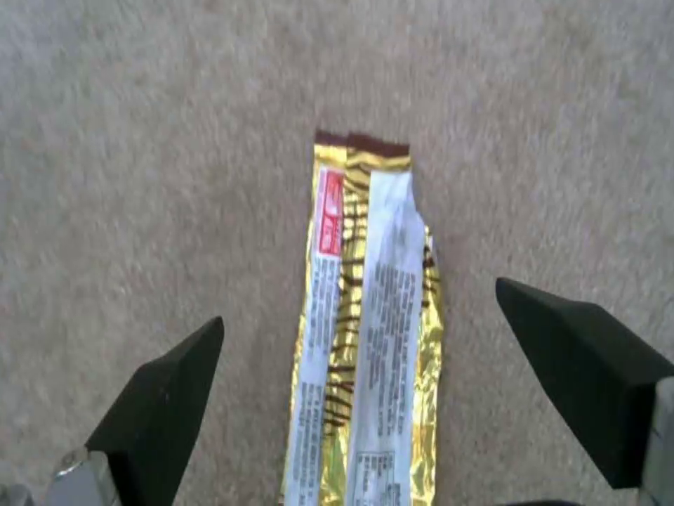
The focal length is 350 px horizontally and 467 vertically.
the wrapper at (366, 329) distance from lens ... 16 centimetres
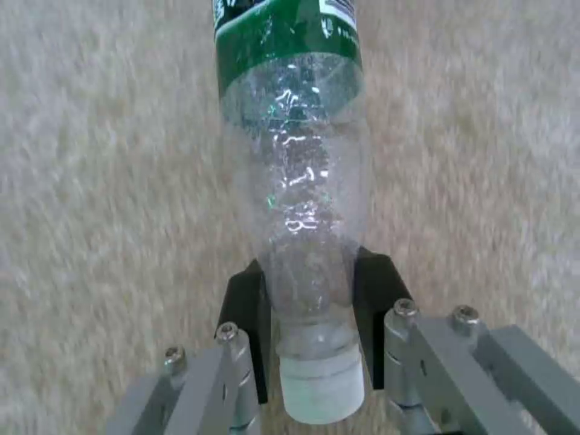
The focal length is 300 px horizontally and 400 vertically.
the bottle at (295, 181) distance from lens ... 10 centimetres
